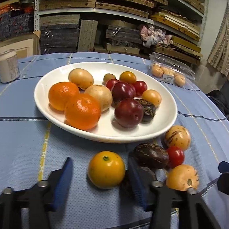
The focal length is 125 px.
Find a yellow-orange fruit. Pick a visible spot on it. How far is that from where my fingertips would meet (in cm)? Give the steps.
Where the fingertips would meet: at (100, 160), depth ≈ 13.1 cm
Yellow-orange fruit: at (106, 169), depth ≈ 10.5 cm
Forward = object depth - fingertip depth = 10.5 - 13.1 = -2.6 cm
Right of the fingertips ≈ 0.5 cm
Down from the fingertips ≈ 0.2 cm
Total distance = √(forward² + right² + down²) = √((-2.6)² + 0.5² + 0.2²) = 2.7 cm
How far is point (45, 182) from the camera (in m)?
0.075
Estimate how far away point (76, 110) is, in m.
0.139
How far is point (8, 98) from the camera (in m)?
0.213
